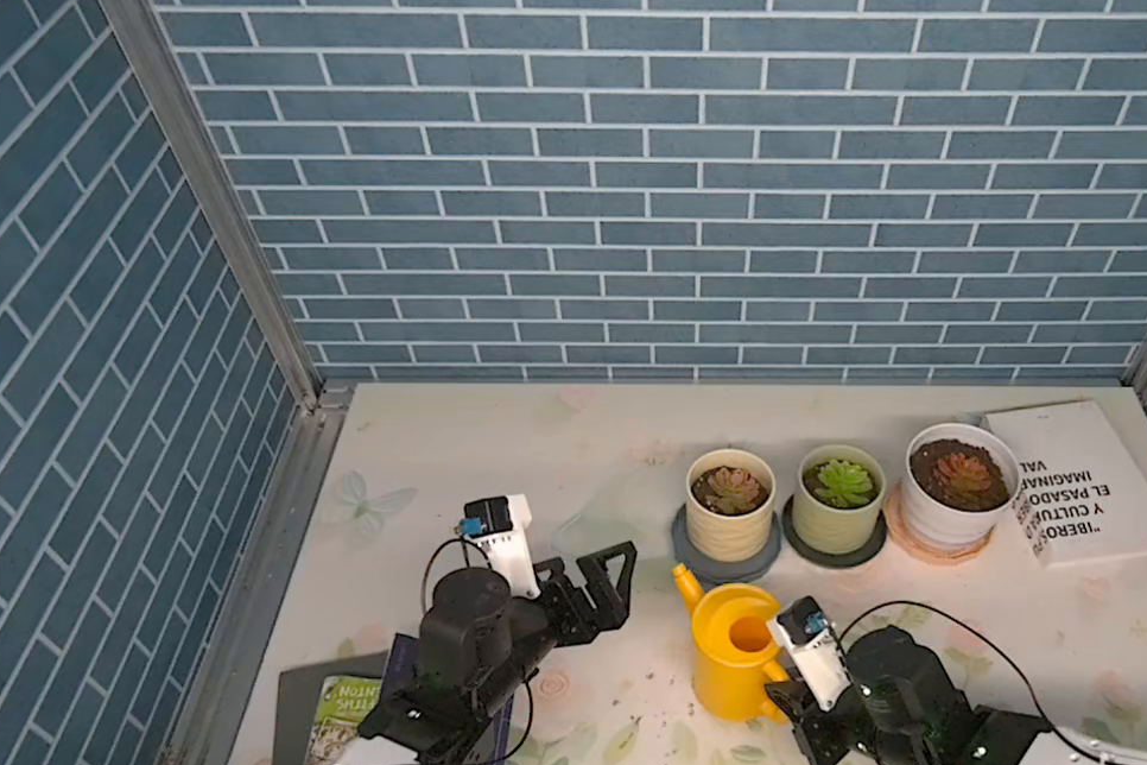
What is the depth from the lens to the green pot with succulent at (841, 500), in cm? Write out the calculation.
Actual size ≈ 13.5 cm
Opposite edges: (841, 443), (841, 556)
Size in the image = 556 − 443 = 113 px
Focal length ≈ 870 px
Distance from the camera = focal length × actual size ÷ size in the image = 870 × 13.5 ÷ 113 = 103.9 cm
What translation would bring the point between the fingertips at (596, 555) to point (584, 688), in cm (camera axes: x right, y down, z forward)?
-2.5, 15.6, 11.1
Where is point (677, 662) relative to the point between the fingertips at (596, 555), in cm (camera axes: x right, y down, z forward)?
7.5, 13.1, 12.5
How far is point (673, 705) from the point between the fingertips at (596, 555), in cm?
21.1
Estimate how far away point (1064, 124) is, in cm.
97.6
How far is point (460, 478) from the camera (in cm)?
109.1
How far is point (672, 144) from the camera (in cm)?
98.8
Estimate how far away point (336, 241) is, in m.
1.09
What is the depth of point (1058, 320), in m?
1.19
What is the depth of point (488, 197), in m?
1.04
